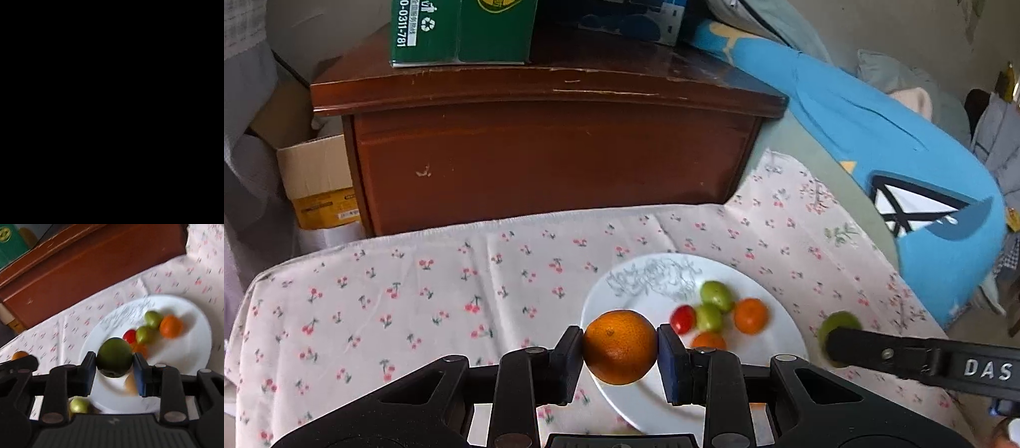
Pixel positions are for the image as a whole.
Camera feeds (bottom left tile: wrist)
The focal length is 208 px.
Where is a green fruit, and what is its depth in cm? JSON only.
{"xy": [115, 357], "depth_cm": 13.6}
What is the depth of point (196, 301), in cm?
32.4
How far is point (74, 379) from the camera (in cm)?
9.6
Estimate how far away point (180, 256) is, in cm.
40.8
